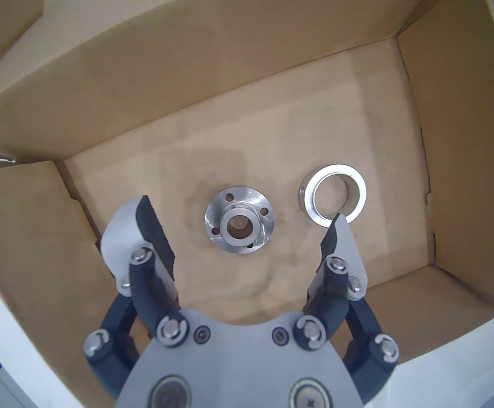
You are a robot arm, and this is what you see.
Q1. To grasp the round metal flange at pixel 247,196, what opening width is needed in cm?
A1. 5.5 centimeters

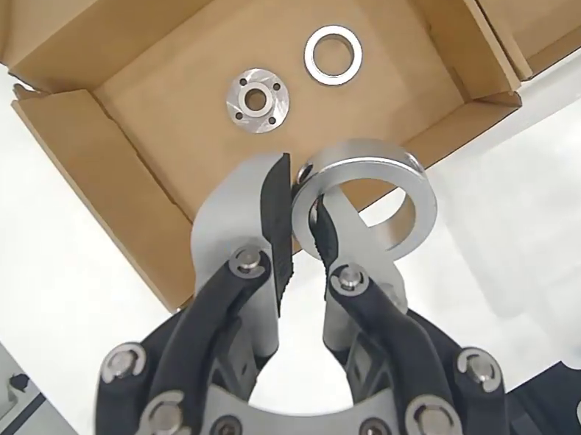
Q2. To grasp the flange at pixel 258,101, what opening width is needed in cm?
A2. 5.7 centimeters

